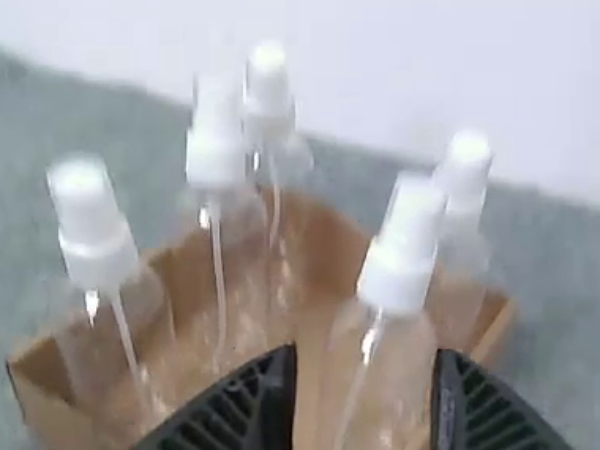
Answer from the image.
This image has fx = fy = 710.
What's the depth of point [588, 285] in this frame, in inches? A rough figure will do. Point [588, 285] sits about 15in away.
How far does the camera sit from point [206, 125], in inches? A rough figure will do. The camera is 12in from point [206, 125].
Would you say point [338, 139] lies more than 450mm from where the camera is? yes
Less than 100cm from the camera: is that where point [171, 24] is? yes
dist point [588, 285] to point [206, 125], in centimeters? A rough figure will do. Best guess: 22cm.
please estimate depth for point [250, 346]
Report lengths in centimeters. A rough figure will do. Around 36cm.
